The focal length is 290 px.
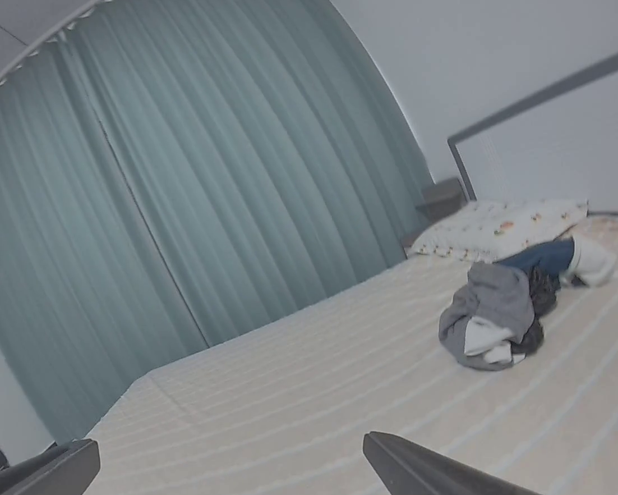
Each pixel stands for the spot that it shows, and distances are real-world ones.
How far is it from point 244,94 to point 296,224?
0.829 m

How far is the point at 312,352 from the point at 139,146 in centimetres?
152.8

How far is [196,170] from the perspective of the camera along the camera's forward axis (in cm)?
160.0

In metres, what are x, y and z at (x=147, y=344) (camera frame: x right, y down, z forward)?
(-1.001, 0.604, 1.565)

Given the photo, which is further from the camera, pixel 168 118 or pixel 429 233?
pixel 168 118

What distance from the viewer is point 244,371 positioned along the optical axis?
928mm

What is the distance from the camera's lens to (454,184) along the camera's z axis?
162.2 centimetres

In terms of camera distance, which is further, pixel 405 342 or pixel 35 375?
pixel 35 375

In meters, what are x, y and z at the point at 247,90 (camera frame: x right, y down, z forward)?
(-0.319, -0.942, 1.637)

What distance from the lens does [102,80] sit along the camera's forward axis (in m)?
1.468

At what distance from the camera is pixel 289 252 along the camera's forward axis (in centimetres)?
170.4

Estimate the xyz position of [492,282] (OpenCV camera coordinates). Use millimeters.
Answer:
(375, 56, 569)

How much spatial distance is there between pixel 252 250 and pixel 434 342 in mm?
1193

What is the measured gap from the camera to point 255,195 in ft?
5.458

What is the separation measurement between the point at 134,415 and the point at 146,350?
849 millimetres

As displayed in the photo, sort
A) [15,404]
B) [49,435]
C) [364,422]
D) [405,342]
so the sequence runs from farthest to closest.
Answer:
[49,435], [15,404], [405,342], [364,422]

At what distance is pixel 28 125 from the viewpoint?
53.79 inches

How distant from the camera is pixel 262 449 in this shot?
0.496m

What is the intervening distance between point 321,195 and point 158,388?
133.4 centimetres

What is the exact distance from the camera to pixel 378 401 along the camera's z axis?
1.771ft

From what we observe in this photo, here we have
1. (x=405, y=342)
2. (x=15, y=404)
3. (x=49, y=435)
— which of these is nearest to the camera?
(x=405, y=342)

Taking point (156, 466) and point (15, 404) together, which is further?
point (15, 404)

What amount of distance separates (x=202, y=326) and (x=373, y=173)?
4.516ft
